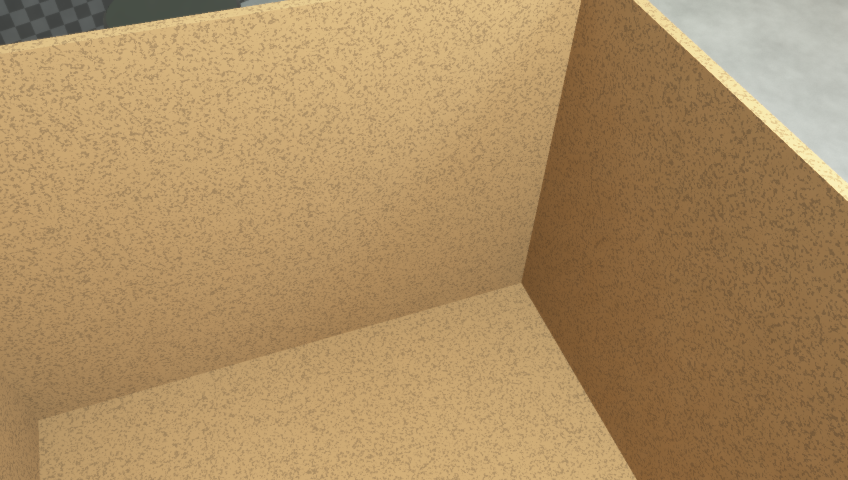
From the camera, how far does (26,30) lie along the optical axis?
0.672 m

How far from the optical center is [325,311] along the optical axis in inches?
16.12

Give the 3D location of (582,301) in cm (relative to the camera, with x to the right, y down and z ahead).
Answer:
(8.5, 3.3, 38.5)

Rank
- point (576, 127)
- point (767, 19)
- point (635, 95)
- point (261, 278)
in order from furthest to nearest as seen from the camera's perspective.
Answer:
point (767, 19)
point (261, 278)
point (576, 127)
point (635, 95)

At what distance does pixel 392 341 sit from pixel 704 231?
0.210 meters

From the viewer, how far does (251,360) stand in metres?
0.417

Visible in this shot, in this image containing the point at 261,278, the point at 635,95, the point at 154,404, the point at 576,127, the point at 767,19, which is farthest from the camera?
the point at 767,19

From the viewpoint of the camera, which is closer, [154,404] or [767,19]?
[154,404]

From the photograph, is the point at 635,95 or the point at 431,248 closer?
the point at 635,95

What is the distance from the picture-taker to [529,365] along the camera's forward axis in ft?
1.380

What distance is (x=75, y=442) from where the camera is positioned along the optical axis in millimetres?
380

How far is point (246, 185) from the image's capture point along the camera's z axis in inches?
12.67

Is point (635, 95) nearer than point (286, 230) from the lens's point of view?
Yes

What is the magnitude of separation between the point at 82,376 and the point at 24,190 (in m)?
0.131

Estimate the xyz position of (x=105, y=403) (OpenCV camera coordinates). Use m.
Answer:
(-0.175, 0.090, 0.395)

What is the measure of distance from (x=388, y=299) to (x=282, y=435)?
9.7 centimetres

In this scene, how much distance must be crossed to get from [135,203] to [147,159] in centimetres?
2.4

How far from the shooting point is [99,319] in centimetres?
34.9

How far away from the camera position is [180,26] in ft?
0.846

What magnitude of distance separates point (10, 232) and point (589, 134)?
255mm

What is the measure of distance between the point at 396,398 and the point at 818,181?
254 millimetres

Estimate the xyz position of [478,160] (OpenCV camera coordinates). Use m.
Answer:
(0.028, -0.040, 0.365)

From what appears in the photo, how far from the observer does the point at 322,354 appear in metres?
0.421
